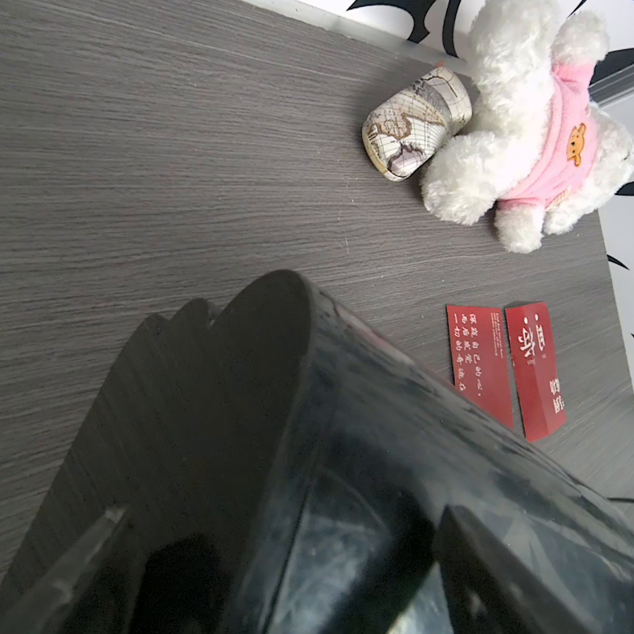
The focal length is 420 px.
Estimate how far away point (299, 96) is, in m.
0.345
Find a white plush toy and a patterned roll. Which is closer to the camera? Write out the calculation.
White plush toy: at (542, 156), depth ~ 41.6 cm
Patterned roll: at (410, 125), depth ~ 36.9 cm
Depths: 36.9 < 41.6
Answer: patterned roll
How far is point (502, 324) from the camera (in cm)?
46.8
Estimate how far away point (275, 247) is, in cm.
31.0
